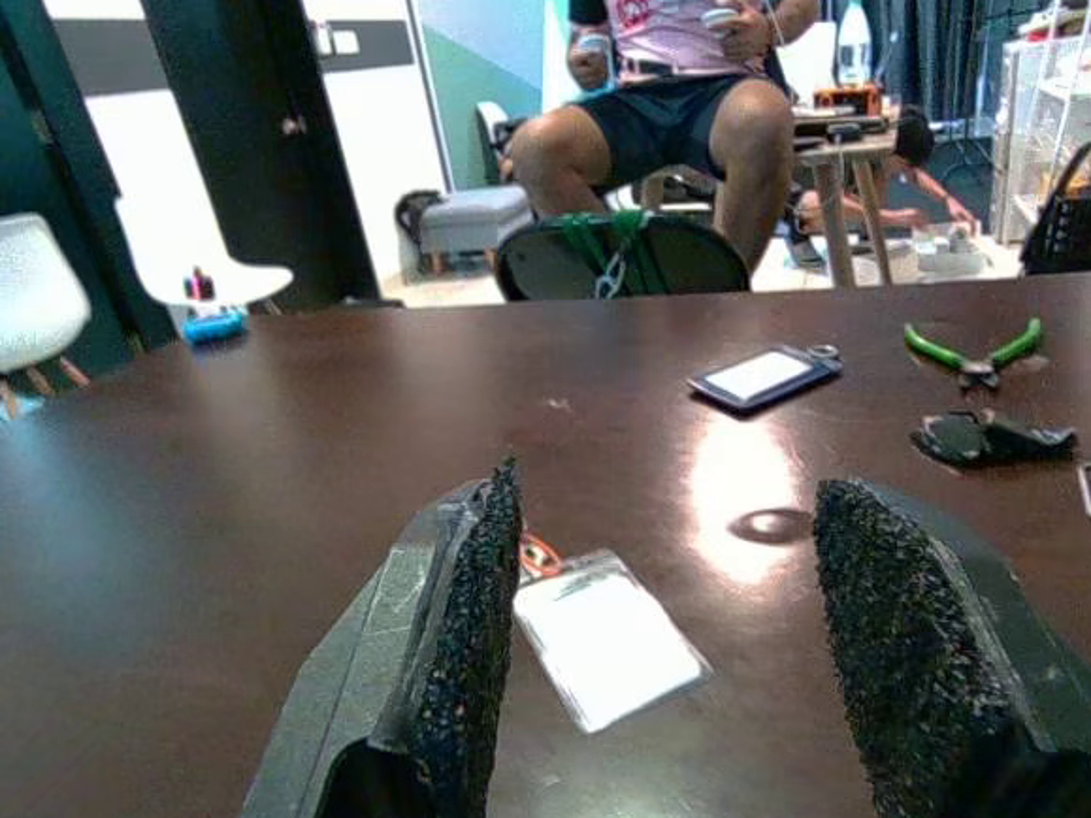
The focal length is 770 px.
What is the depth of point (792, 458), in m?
0.48
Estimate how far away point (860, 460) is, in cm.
46.4
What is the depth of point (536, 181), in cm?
136.6
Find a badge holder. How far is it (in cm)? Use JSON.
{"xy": [609, 639], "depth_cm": 35.5}
